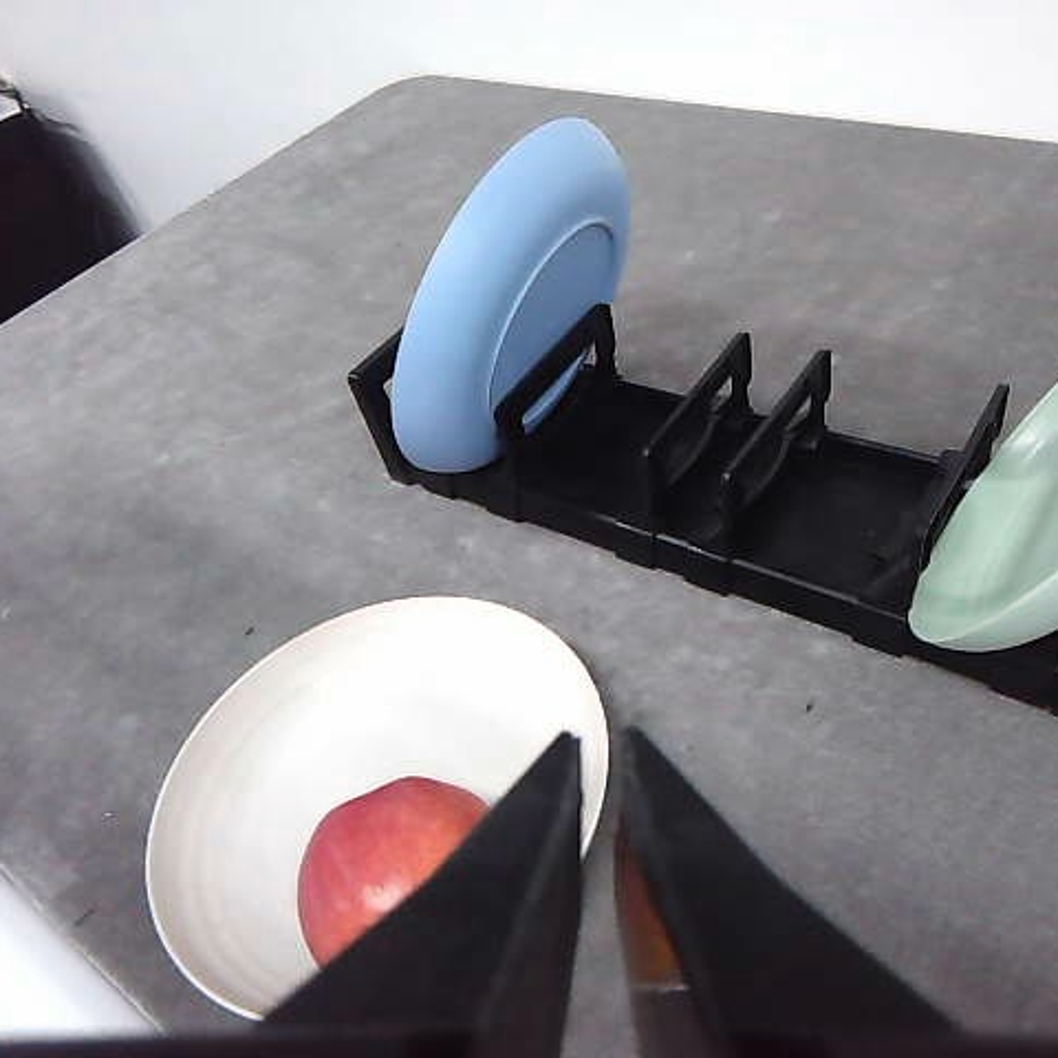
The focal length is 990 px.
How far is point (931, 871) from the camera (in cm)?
38.4
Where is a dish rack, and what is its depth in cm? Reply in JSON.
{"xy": [785, 512], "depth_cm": 52.5}
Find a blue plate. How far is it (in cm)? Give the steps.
Position in the image: (530, 252)
Opposite edges: (398, 442), (613, 148)
Span in the image = √((613 - 398)² + (442 - 148)²) = 364 px
Actual span ≈ 18.4 cm
Depth = focal length × actual span / span in the image = 990 × 18.4 / 364 = 50.0 cm
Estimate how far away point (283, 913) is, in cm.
41.8
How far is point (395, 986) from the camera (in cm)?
6.2
